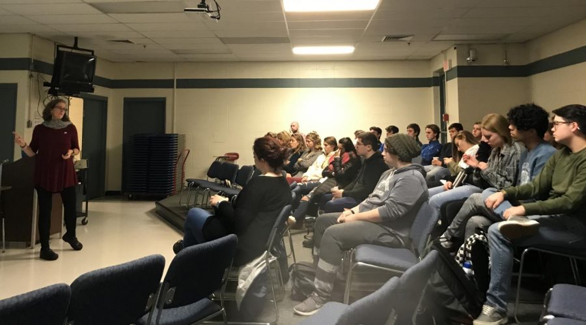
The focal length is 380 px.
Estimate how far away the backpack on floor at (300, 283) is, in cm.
284.8
